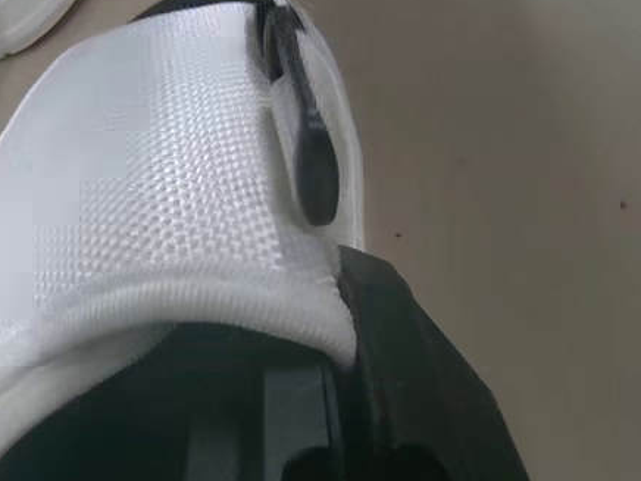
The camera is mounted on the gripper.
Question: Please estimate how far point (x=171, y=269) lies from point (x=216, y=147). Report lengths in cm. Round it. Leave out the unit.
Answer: 2

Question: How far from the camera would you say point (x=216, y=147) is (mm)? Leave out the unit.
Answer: 74

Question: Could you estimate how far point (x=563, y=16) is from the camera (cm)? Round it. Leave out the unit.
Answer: 16

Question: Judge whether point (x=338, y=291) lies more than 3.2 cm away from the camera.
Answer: yes

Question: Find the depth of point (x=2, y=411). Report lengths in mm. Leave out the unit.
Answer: 65

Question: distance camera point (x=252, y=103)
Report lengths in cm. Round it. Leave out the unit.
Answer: 8

